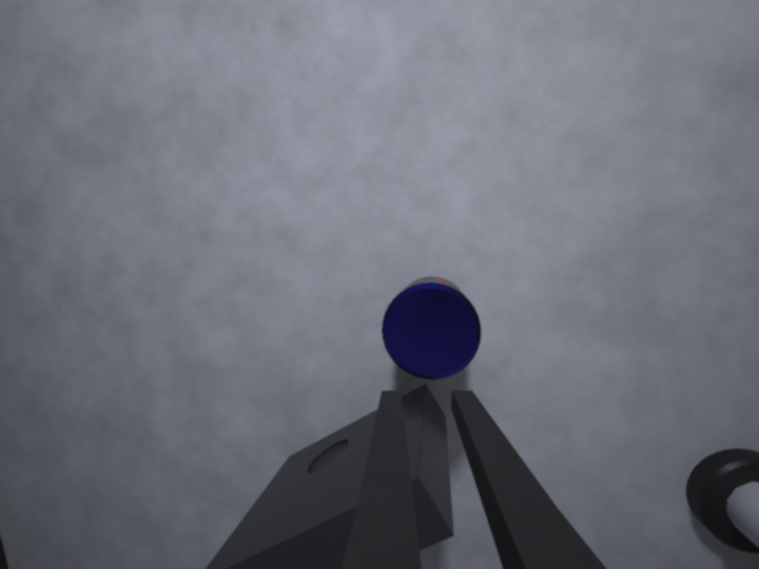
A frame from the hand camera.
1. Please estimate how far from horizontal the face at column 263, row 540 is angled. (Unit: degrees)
90°.
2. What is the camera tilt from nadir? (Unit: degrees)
10°.
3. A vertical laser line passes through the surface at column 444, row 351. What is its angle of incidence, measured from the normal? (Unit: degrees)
0°.
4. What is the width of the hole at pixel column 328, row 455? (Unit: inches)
1.8 inches.
